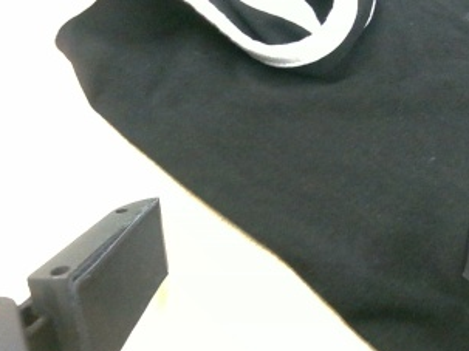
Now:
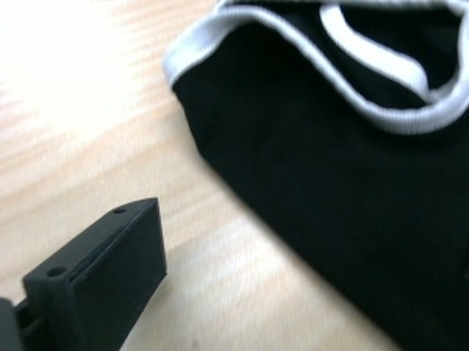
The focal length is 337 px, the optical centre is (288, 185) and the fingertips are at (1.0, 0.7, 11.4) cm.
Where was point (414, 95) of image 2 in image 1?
[300, 28]
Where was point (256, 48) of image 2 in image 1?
[141, 2]
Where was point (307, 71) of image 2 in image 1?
[193, 17]
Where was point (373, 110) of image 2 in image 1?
[258, 47]
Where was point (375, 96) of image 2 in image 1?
[261, 34]
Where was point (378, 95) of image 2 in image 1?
[264, 32]
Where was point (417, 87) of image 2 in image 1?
[303, 21]
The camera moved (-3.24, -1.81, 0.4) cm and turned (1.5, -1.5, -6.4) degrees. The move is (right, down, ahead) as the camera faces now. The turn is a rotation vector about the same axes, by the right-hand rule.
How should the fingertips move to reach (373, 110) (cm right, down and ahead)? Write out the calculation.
In image 1: (258, 47)
Lens distortion: small
Corrected for the turn = (258, 47) rotated by (-1.5, 1.5, 6.4) degrees = (282, 55)
Shift in x = 282 − 373 = -91 px
Pixels from centre = 282 − 288 = -6 px
Depth = (focal length × move right − pixels from centre × move ahead) / shift = (337 × (-3.24) − (-6) × 0.4) / (-91) = (-1091.88 − (-2.4)) / (-91) = -1089.48 / (-91) = 12.0 cm
Right of the camera = (x − centre x) × depth / focal length = (373 − 288) × 12.0 / 337 = 3.0 cm
Down from the camera = (y − centre y) × depth / focal length = (110 − 185) × 12.0 / 337 = -2.7 cm
From the fingertips = (right, down, depth) − fingertips = (3.0, -2.7, 12.0) − (1.0, 0.7, 11.4) = (2.0, -3.4, 0.6) cm
Would the fingertips close on that exact spot? no
